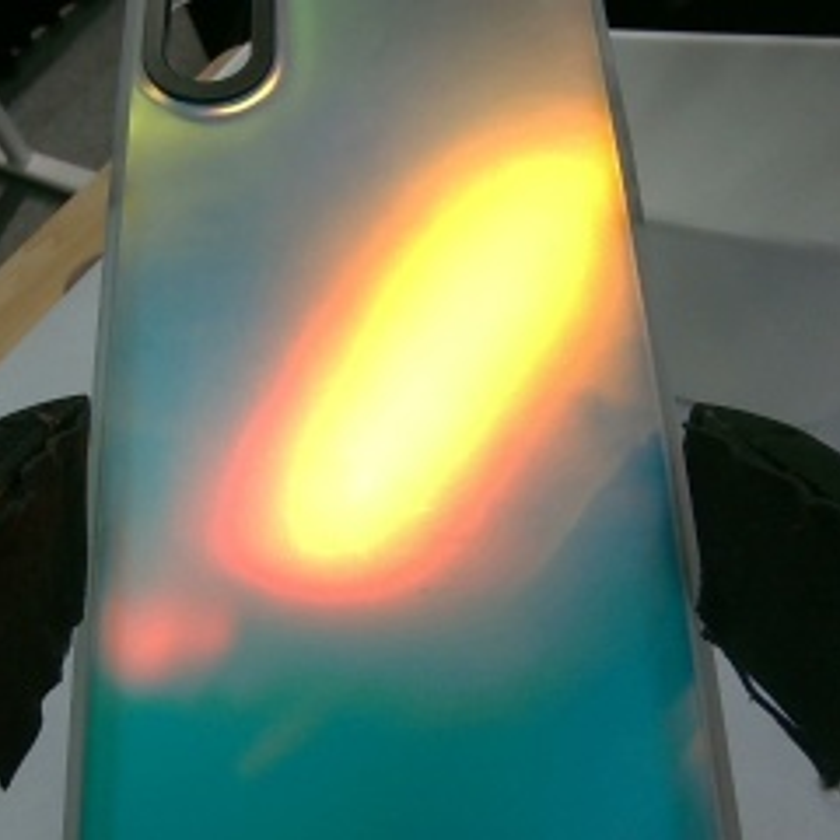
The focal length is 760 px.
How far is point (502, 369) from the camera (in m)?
0.086
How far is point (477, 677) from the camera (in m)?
0.080
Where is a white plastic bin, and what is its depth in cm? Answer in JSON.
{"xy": [806, 138], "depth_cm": 27.4}
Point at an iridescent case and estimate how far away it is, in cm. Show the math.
Pixel: (390, 652)
Endpoints: (99, 419), (659, 419)
Apparent size = 659 − 99 = 560 px
Actual size ≈ 6.3 cm
Distance = focal length × actual size ÷ apparent size = 760 × 6.3 ÷ 560 = 8.6 cm
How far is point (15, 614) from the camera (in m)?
0.075
